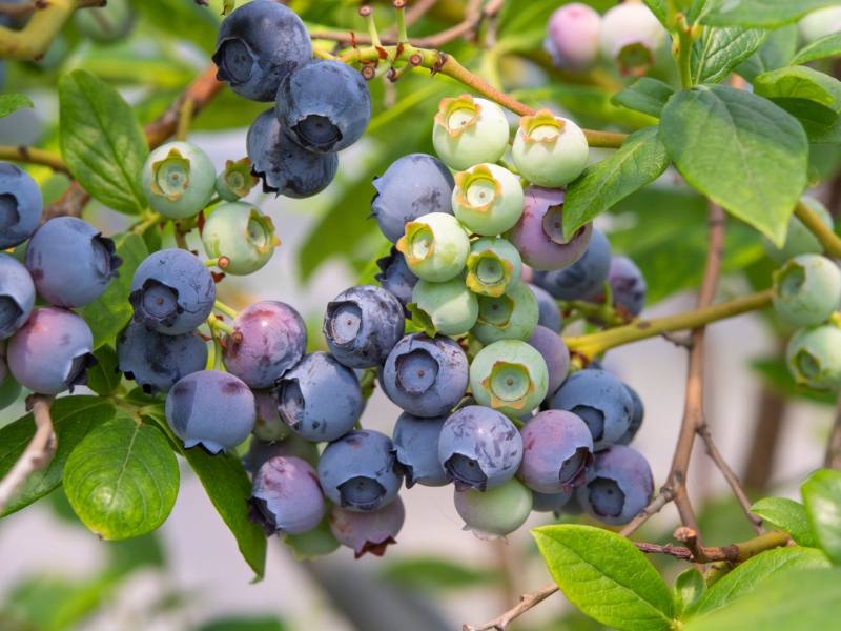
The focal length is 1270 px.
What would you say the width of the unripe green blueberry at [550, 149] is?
12 millimeters
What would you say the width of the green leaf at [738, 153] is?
17 millimeters
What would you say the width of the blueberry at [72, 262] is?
15 millimeters
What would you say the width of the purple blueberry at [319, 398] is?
15 millimeters
